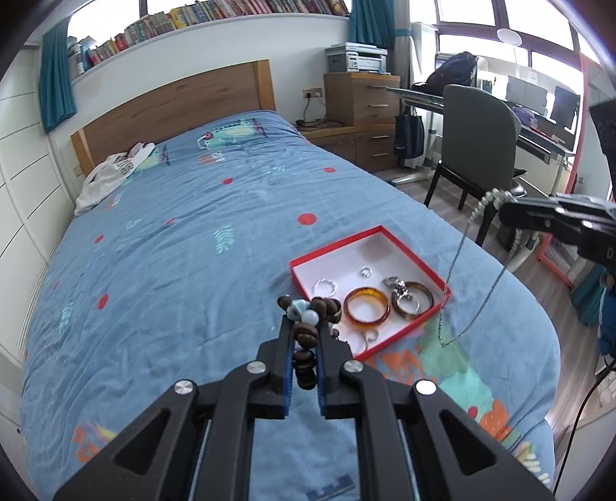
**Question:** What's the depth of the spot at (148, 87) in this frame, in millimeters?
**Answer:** I'd estimate 1033 mm.

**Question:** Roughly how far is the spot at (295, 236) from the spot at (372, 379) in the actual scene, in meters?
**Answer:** They're about 0.458 m apart.

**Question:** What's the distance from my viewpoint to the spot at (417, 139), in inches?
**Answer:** Approximately 57.8 in.

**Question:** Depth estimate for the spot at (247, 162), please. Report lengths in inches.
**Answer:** Maybe 35.5 in.

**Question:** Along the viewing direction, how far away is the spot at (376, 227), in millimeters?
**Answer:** Roughly 460 mm from the viewpoint.

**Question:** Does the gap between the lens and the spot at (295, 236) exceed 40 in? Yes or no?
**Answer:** no

